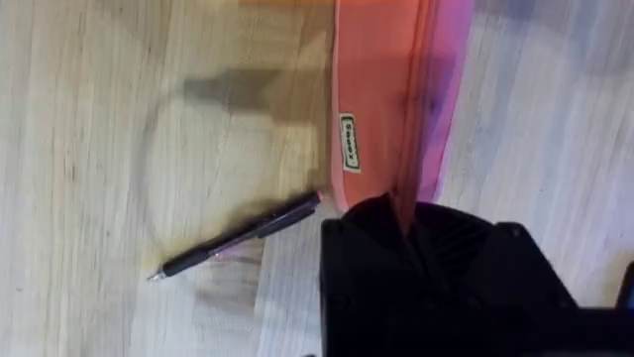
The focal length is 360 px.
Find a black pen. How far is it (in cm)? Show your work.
Position in the image: (271, 222)
Endpoints: (150, 280), (320, 198)
Span in pixels = sqrt((320 - 150)^2 + (280 - 198)^2) = 189 px
True span: about 14.6 cm
Depth = focal length * true span / span in pixels = 360 * 14.6 / 189 = 27.8 cm
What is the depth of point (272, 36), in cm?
25.7
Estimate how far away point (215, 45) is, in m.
0.26
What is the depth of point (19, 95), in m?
0.26
